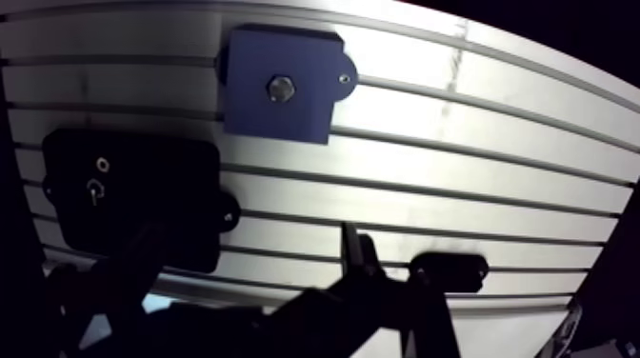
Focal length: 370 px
How far is the surface at x=441, y=51 located from the surface at x=498, y=26 in m?
0.063 m

Depth reading at the surface at x=113, y=106 in m?
0.307 m

Let me know the depth of the surface at x=326, y=61. Answer in m.
0.226 m

Which one is closer up, the surface at x=362, y=260 or the surface at x=441, y=51?
the surface at x=362, y=260

Which is farther out, the surface at x=559, y=288 or the surface at x=498, y=26?
the surface at x=559, y=288

